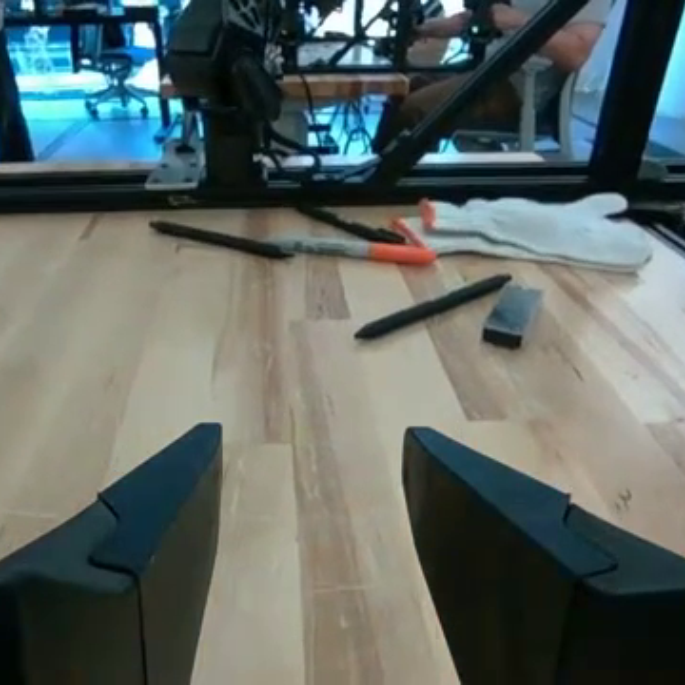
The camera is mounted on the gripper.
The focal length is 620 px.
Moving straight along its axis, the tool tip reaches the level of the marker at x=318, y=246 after 40 cm.
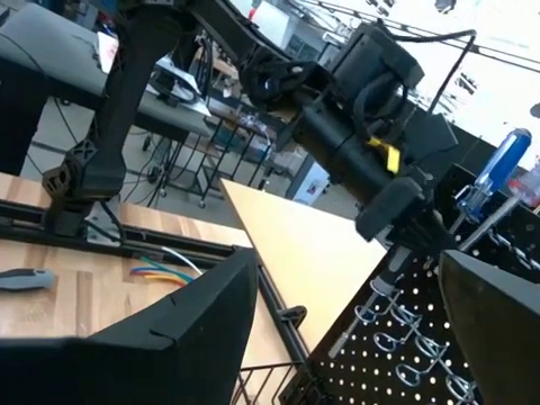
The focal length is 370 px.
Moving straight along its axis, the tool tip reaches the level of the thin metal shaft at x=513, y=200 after 22 cm.
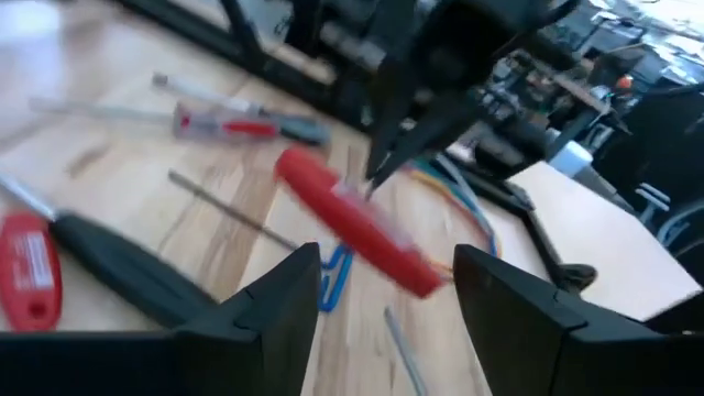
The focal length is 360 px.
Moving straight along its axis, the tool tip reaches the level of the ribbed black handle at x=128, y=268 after 8 cm.
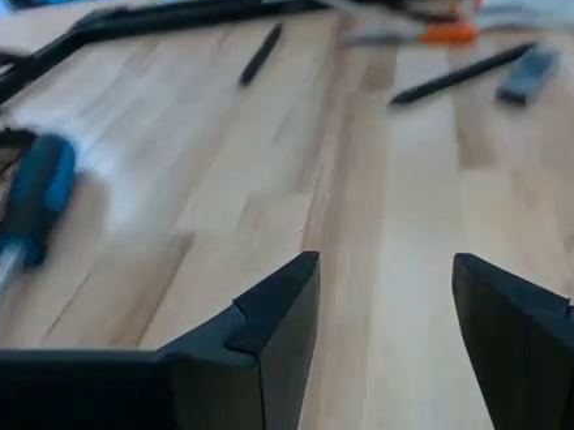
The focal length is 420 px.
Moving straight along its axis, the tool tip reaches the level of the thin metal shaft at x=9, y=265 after 11 cm.
